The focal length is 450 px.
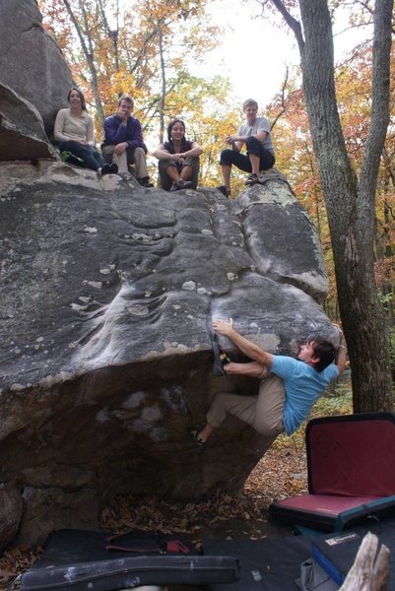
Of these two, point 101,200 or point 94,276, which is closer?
point 94,276

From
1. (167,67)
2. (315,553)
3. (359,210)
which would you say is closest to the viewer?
(315,553)

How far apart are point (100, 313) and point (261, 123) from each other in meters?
3.83

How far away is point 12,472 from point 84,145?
158 inches

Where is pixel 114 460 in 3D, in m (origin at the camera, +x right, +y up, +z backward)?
(-0.84, -1.67, -4.60)

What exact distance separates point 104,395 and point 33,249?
1608mm

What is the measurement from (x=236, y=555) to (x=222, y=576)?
0.84 m

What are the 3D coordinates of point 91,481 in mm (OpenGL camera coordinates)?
(-1032, -1801, -4402)

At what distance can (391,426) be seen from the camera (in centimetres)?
440

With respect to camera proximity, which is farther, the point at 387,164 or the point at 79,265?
the point at 387,164

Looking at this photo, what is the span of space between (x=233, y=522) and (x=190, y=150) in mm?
4689

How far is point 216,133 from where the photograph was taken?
15164 millimetres

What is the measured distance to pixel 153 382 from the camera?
3.86 m

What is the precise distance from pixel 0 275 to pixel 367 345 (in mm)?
4232

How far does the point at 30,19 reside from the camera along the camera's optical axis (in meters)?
6.31

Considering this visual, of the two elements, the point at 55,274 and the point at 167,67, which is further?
the point at 167,67

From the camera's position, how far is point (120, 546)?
12.3ft

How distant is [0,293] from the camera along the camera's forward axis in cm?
395

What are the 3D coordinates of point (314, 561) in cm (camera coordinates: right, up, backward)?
(87, -198, -337)

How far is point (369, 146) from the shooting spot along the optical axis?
612cm

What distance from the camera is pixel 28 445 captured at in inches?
151

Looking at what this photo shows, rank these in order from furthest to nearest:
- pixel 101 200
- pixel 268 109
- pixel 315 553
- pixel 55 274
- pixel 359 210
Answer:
pixel 268 109 → pixel 359 210 → pixel 101 200 → pixel 55 274 → pixel 315 553

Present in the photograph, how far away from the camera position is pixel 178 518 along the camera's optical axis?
4793mm
